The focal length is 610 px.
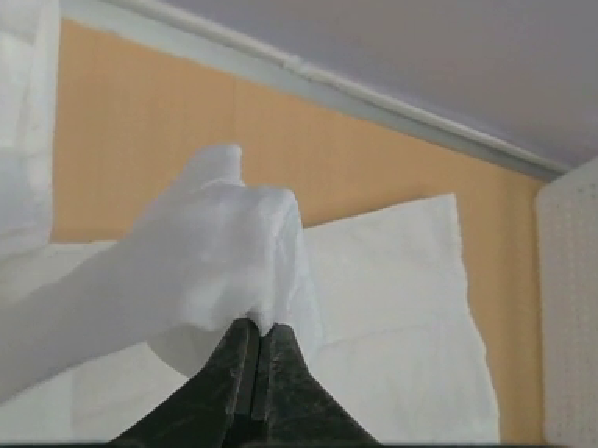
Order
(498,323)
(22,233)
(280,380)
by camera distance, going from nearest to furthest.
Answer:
(280,380) < (22,233) < (498,323)

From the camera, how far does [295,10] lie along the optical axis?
0.409 metres

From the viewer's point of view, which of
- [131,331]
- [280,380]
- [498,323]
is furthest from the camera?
[498,323]

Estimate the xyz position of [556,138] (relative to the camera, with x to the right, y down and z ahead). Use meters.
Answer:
(0.268, -0.089, 0.645)

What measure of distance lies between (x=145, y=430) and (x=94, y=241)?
0.282 meters

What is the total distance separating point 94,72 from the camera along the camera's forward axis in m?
0.363

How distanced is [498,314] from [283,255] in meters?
0.479

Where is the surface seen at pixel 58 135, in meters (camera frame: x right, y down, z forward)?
(-0.134, -0.050, 0.342)

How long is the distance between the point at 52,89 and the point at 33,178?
0.180 ft

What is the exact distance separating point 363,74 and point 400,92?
4.9cm

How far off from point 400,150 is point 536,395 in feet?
0.974

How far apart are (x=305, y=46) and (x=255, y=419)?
0.403m

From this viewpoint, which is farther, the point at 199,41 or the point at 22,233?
the point at 199,41

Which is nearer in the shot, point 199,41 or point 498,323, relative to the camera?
point 199,41

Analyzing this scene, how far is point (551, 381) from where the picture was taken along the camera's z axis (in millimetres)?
611

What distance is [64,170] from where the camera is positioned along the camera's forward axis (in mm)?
341

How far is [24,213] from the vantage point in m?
0.315

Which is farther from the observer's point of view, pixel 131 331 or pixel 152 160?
pixel 152 160

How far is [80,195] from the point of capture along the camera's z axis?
34.5 cm

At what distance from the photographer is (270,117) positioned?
1.460 ft

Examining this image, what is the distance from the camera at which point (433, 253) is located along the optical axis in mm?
533

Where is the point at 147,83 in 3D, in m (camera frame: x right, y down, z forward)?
(-0.094, -0.087, 0.385)

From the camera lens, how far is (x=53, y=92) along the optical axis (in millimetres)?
343
